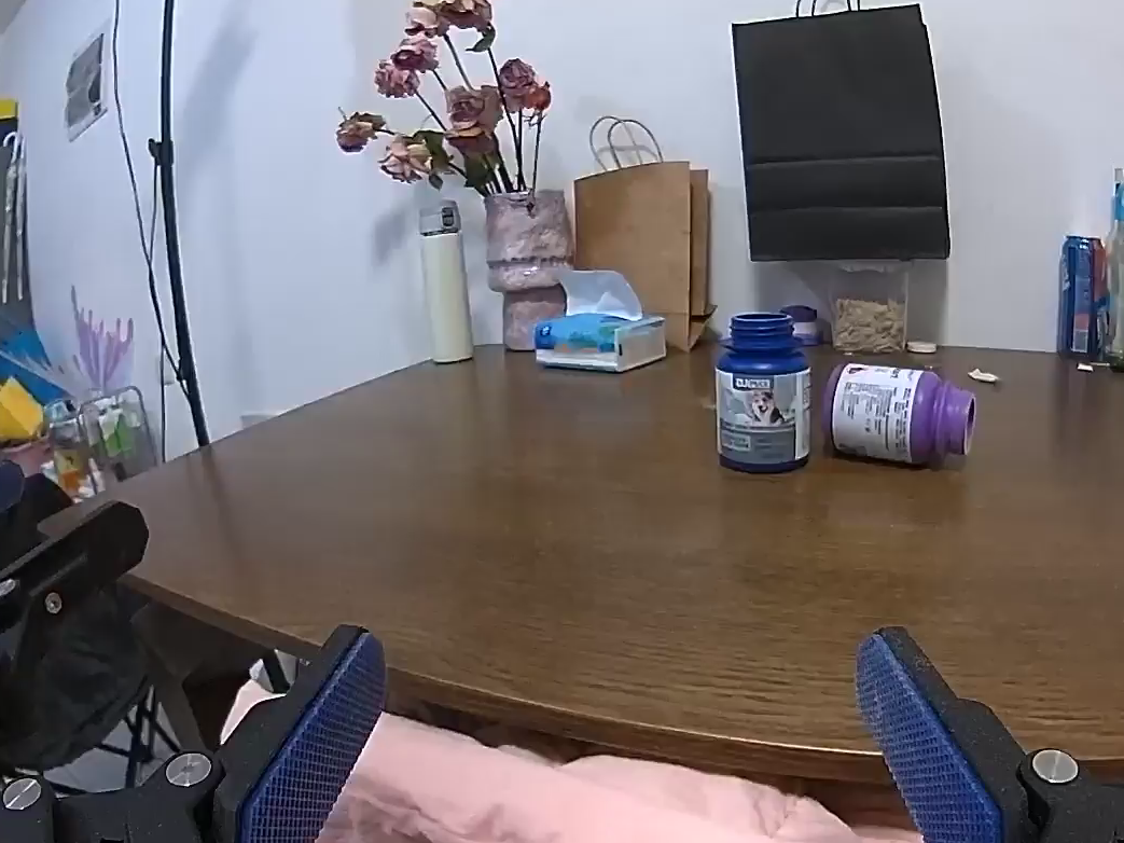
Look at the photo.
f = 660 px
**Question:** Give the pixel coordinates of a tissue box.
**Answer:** column 601, row 337

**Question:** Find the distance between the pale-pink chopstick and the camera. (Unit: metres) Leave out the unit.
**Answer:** pale-pink chopstick not found

